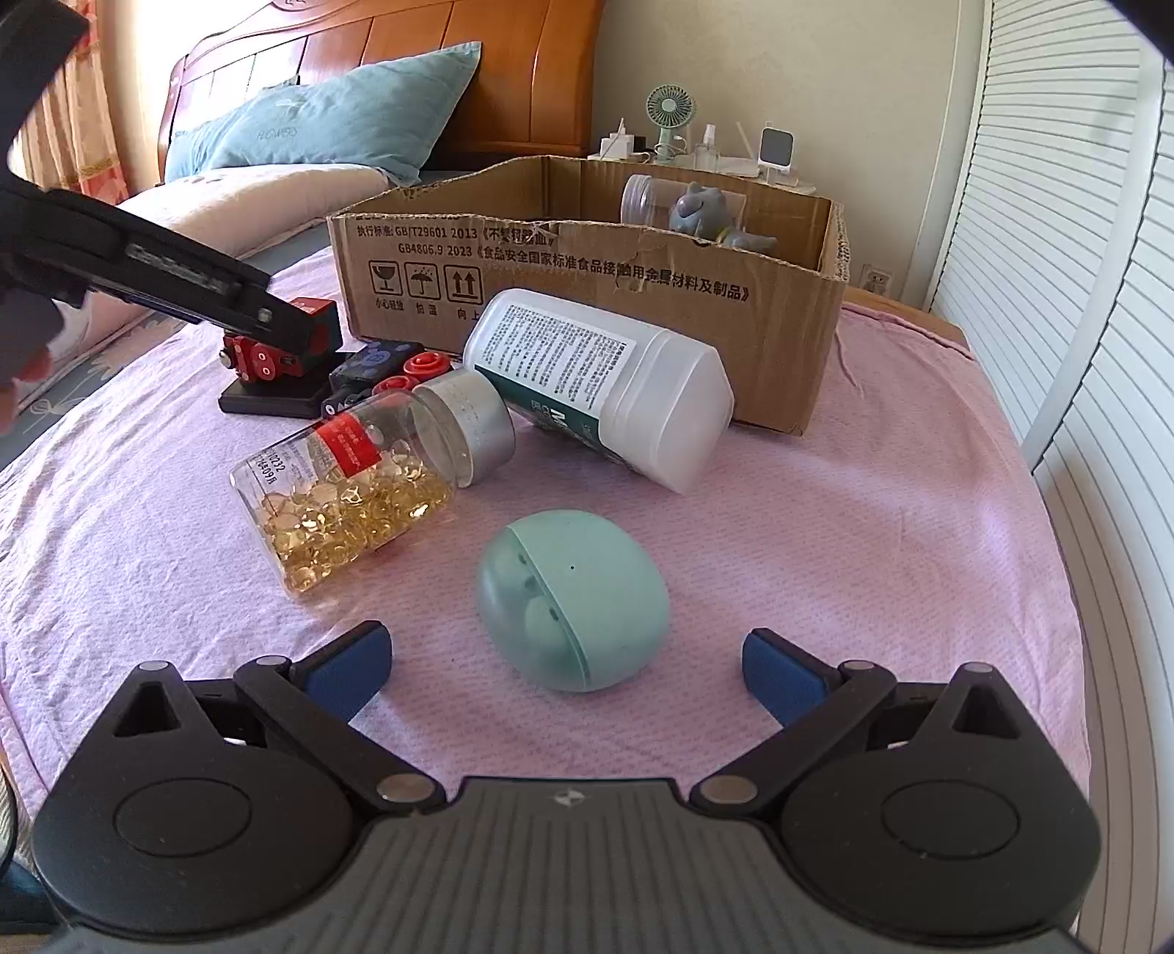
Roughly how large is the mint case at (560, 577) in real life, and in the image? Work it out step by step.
Real size ≈ 5.3 cm
Edges: (527, 516), (617, 684)
Apparent size = √((617 − 527)² + (684 − 516)²) = 191 px
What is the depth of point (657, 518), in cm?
19.2
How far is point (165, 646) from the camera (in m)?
0.143
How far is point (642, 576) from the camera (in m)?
0.143
